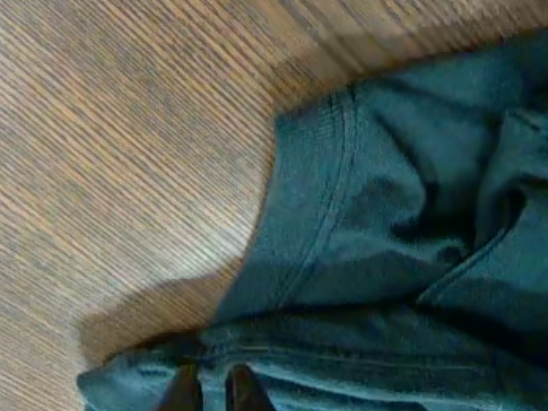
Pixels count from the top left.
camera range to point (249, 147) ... 16.6cm.
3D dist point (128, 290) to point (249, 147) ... 7.1cm.
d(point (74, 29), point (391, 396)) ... 15.8cm.
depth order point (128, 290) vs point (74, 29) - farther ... Point (128, 290).
